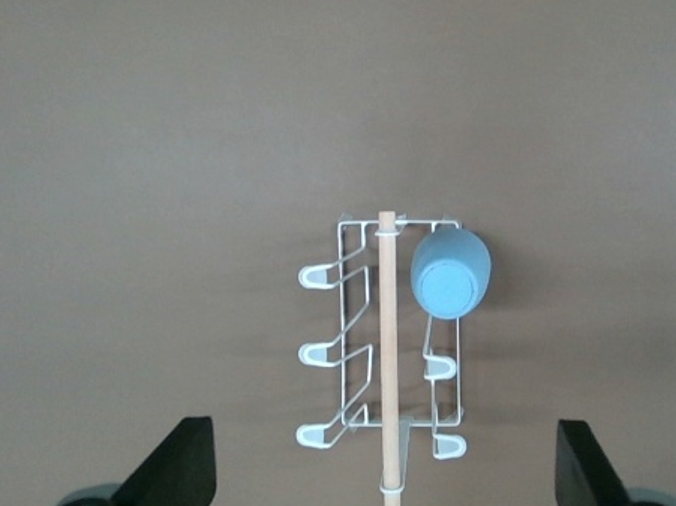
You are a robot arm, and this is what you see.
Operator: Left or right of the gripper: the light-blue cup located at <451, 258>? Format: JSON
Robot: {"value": "right"}
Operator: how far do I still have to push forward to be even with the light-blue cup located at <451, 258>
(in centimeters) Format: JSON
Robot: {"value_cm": 32.4}
